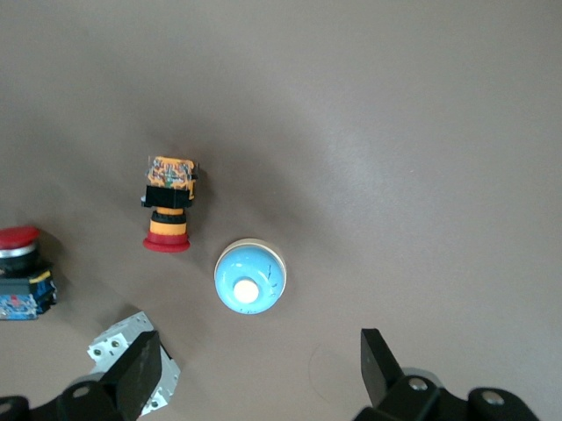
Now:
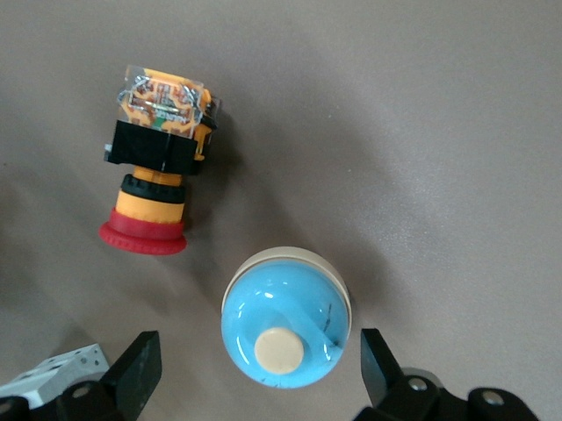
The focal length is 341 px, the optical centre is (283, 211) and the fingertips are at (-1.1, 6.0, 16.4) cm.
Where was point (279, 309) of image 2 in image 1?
[244, 271]
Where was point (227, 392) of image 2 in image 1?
[224, 327]
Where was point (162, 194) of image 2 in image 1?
[174, 219]
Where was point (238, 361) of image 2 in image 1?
[226, 302]
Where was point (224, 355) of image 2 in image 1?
[218, 303]
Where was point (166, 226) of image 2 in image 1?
[178, 236]
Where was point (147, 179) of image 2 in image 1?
[165, 213]
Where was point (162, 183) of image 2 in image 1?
[174, 214]
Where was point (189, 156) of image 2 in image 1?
[186, 198]
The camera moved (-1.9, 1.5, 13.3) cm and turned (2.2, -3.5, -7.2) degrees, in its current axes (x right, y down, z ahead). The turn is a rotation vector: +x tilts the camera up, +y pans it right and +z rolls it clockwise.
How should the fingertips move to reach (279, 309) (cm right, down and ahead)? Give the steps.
Match in image 1: (244, 271)
Lens distortion: small
Without the rotation = (244, 271) rotated by (-2.2, 3.5, 7.2) degrees = (257, 280)
Shift in y = 280 − 309 = -29 px
Pixels from centre = 280 − 211 = 69 px
Depth = (focal length × move down − pixels from centre × move ahead) / shift = (341 × 1.5 − 69 × 13.3) / (-29) = (511.5 − 917.7) / (-29) = -406.2 / (-29) = 14.0 cm
Right of the camera = (x − centre x) × depth / focal length = (279 − 283) × 14.0 / 341 = -0.2 cm
Down from the camera = (y − centre y) × depth / focal length = (309 − 211) × 14.0 / 341 = 4.0 cm
From the fingertips = (right, down, depth) − fingertips = (-0.2, 4.0, 14.0) − (-1.1, 6.0, 16.4) = (0.9, -2.0, -2.4) cm
Between the fingers? no
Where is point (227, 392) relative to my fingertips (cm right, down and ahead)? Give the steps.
Match in image 1: (224, 327)
Lens distortion: small
Without the rotation = (224, 327) rotated by (-2.2, 3.5, 7.2) degrees = (230, 333)
Shift in y = 333 − 392 = -59 px
Pixels from centre = 333 − 211 = 122 px
Depth = (focal length × move down − pixels from centre × move ahead) / shift = (341 × 1.5 − 122 × 13.3) / (-59) = (511.5 − 1622.6) / (-59) = -1111.1 / (-59) = 18.8 cm
Right of the camera = (x − centre x) × depth / focal length = (227 − 283) × 18.8 / 341 = -3.1 cm
Down from the camera = (y − centre y) × depth / focal length = (392 − 211) × 18.8 / 341 = 10.0 cm
From the fingertips = (right, down, depth) − fingertips = (-3.1, 10.0, 18.8) − (-1.1, 6.0, 16.4) = (-2.0, 4.0, 2.4) cm
Between the fingers? no
